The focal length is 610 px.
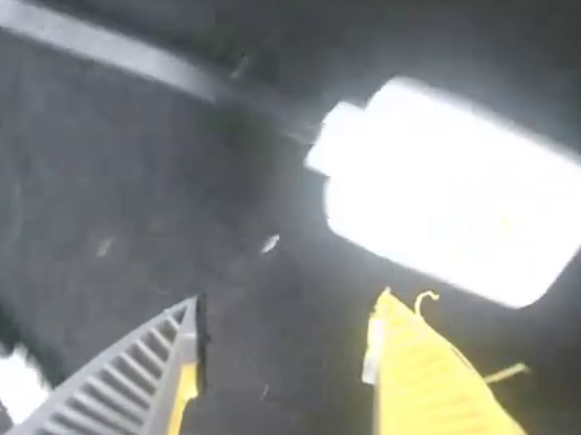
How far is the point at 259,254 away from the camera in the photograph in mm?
149

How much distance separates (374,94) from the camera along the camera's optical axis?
133 millimetres

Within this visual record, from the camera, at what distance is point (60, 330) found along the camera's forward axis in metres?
0.153

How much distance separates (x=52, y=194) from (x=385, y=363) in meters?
0.083

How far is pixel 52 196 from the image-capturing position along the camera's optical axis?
13.8cm

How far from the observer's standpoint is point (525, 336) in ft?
0.536

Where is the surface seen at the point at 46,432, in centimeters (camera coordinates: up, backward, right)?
(-3.2, -8.8, -3.6)

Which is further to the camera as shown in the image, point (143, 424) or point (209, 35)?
point (209, 35)

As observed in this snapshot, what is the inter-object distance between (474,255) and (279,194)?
0.048 meters

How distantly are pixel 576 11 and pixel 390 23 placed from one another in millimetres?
38

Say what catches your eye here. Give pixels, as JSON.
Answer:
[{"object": "dark cable", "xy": [91, 34]}]

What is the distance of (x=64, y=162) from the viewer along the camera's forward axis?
13.4cm

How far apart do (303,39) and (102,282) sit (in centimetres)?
7.6

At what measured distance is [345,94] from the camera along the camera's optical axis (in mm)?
133

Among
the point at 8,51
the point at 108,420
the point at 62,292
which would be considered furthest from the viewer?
the point at 62,292

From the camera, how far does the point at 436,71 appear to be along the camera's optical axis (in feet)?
0.434

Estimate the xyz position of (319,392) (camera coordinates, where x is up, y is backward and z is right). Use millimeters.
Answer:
(-49, -168, 8)

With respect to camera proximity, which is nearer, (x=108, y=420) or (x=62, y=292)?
(x=108, y=420)
